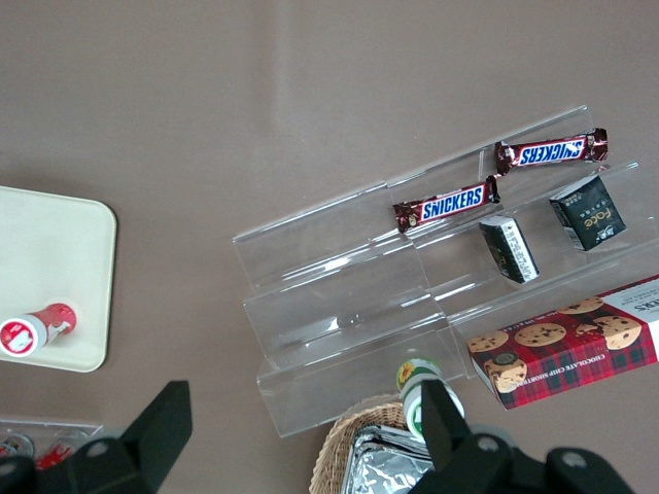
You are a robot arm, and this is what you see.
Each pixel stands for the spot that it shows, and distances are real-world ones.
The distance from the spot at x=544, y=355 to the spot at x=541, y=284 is 17.8 cm.
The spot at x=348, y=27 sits 55.2 cm from the camera.
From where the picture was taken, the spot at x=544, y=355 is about 39.0 cm away.
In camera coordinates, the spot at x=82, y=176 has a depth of 57.9 cm.
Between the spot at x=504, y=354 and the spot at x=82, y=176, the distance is 59.0 cm.
